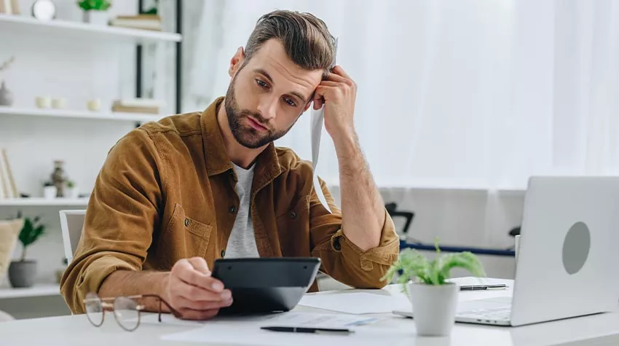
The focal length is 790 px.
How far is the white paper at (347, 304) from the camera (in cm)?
148.1
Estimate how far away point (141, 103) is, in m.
4.148
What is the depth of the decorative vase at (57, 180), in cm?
395.9
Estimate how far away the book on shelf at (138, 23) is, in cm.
418.8
